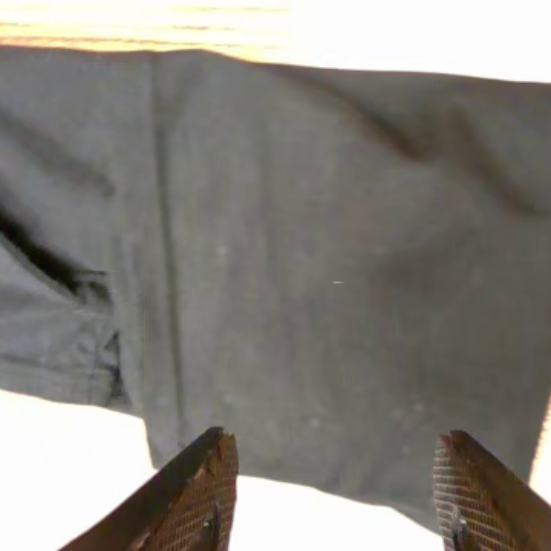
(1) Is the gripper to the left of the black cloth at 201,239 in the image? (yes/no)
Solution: No.
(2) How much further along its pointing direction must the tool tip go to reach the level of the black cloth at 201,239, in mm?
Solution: 137 mm ahead.
